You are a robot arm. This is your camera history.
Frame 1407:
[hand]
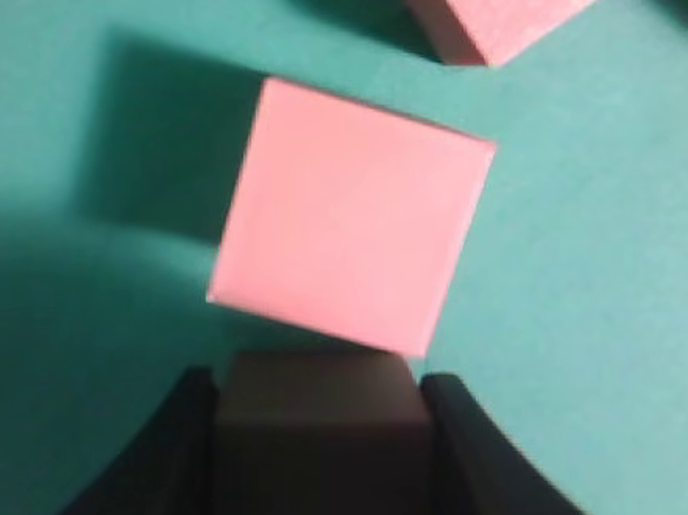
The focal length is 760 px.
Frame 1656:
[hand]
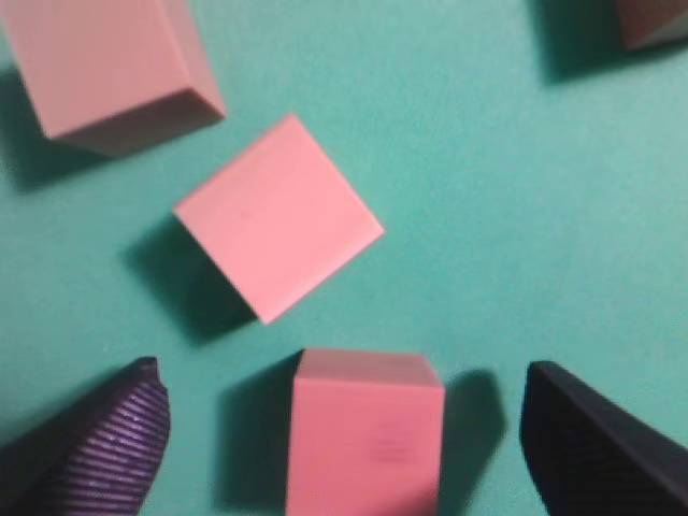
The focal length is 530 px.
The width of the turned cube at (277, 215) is 3.0 cm.
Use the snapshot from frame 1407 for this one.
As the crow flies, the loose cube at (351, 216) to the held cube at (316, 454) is 3.0 cm.
